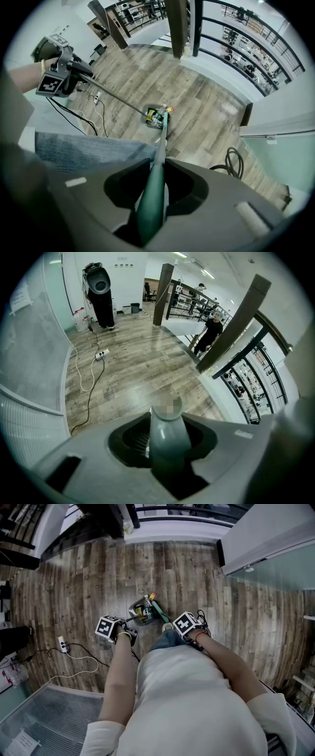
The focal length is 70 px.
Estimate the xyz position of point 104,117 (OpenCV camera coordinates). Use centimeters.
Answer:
(-80.2, -8.3, 100.1)

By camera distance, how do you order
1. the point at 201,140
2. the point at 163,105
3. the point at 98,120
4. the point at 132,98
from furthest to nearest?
the point at 98,120
the point at 132,98
the point at 163,105
the point at 201,140

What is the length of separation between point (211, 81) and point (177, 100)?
50.9cm

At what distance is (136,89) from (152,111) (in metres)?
0.430

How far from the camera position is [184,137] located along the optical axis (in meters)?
0.717

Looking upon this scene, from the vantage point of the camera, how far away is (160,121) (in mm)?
759

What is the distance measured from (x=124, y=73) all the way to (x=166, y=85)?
778 mm

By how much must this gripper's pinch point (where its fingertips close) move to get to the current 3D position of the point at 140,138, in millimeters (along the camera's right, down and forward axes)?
(-187, 118, 713)

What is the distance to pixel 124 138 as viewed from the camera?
867mm

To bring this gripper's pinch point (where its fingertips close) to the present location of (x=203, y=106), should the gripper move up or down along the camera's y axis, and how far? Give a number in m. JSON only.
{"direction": "up", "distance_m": 0.232}

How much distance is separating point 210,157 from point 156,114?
714 millimetres

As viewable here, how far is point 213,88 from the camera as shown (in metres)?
0.711

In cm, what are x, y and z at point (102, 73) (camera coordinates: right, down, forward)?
(-123.4, -112.6, 125.9)

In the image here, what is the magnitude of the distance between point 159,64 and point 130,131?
102.4cm

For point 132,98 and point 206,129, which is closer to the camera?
point 206,129

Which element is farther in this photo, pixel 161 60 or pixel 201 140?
pixel 161 60

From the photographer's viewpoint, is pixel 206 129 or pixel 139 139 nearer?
pixel 206 129

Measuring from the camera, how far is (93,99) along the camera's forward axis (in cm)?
116.8

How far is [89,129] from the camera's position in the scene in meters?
1.080

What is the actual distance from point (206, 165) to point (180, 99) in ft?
2.461

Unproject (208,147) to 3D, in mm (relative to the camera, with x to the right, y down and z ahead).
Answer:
(503, 237, 651)

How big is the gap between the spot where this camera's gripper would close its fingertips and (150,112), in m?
0.695

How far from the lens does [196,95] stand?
748 millimetres

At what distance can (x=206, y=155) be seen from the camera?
0.643 metres

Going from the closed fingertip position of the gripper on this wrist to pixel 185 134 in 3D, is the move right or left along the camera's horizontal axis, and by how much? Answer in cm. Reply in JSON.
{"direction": "right", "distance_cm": 28.3}

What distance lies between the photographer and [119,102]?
97.2 centimetres

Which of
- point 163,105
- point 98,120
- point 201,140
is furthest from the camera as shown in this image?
point 98,120
